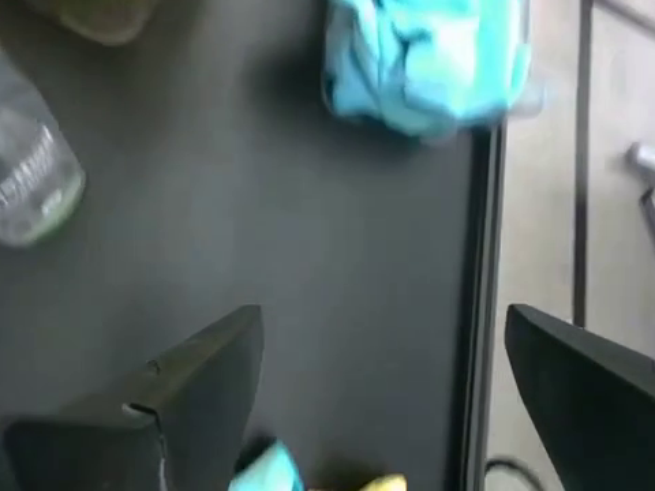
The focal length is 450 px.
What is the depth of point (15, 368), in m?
0.282
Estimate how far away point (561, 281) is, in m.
1.578
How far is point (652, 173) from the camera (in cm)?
184.1
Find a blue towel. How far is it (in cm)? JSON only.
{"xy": [426, 56], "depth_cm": 31.1}
